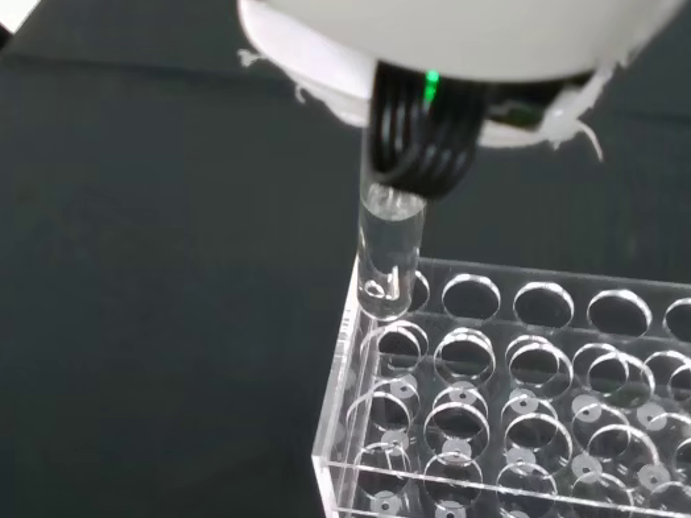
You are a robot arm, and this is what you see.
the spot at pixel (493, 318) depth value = 364 mm
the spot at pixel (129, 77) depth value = 487 mm
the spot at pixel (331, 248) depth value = 398 mm
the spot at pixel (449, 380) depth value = 346 mm
